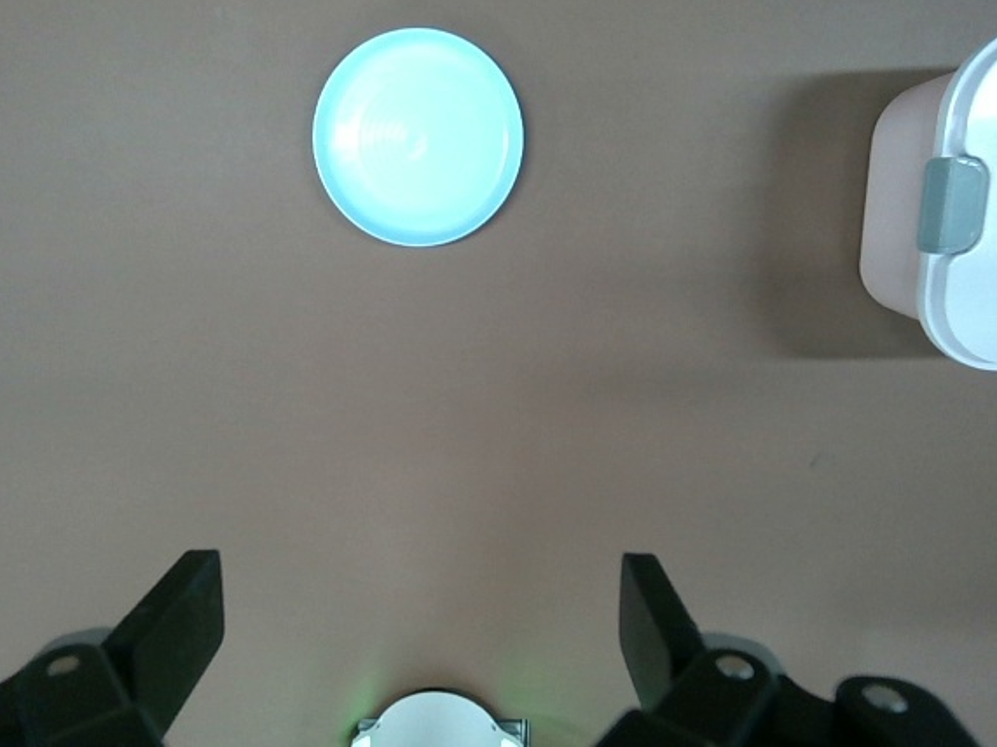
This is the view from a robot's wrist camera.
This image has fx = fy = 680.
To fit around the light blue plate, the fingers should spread 18.7 centimetres.
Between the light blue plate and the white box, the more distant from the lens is the light blue plate.
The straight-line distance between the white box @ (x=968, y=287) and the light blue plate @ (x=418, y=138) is 43.8 centimetres.
